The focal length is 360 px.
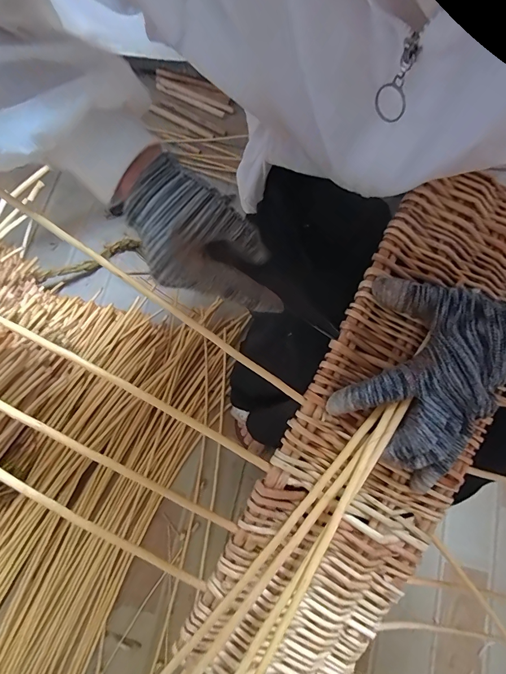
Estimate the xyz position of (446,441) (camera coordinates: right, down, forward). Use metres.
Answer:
(0.134, 0.072, 0.253)

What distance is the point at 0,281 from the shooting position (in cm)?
61.3

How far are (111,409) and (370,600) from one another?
1.858 ft

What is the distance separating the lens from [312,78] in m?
0.217

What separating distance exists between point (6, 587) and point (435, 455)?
785mm

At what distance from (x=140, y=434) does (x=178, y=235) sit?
0.596 m

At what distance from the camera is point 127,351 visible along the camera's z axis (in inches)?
28.95

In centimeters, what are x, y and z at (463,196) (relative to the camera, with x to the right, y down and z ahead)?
(17.1, -11.4, 29.6)

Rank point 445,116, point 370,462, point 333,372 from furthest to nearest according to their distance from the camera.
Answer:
1. point 333,372
2. point 370,462
3. point 445,116

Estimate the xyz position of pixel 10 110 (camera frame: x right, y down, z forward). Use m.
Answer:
(-0.146, -0.136, 0.219)

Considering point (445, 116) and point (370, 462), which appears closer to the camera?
point (445, 116)

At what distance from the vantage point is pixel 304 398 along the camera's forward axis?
0.906 feet

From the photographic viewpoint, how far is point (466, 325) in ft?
0.813

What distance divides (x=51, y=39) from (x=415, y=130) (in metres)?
0.230

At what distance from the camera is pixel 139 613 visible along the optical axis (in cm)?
68.2

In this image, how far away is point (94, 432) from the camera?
0.700 meters

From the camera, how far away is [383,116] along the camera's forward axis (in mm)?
221

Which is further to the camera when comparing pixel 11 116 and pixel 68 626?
pixel 68 626

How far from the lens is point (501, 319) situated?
0.815ft

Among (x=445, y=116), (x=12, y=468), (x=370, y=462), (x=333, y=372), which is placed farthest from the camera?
(x=12, y=468)

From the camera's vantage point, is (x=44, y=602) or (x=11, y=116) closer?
(x=11, y=116)

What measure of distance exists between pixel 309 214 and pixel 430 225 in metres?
0.121

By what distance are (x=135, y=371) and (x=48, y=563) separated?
38.6cm
